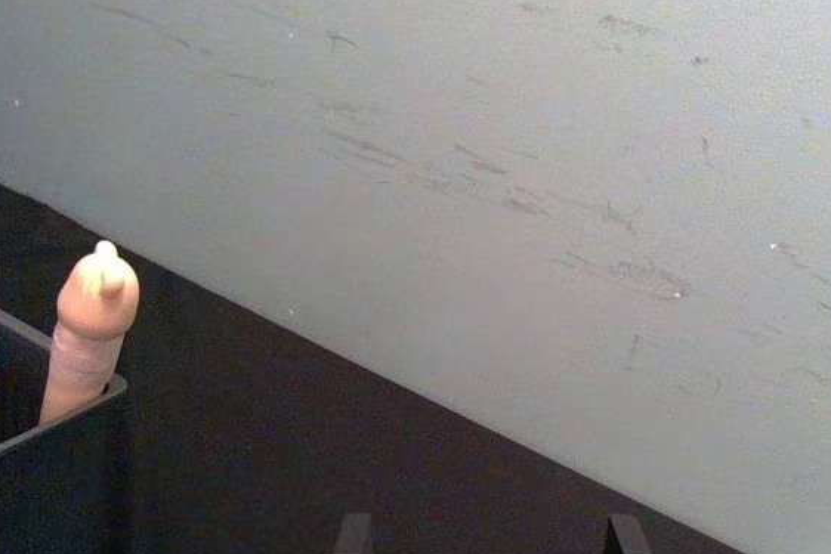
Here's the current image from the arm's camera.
Sanity check: how long is the spoon handle really? -> 4.5 cm.
Camera-to-spoon handle range? -> 14.1 cm.
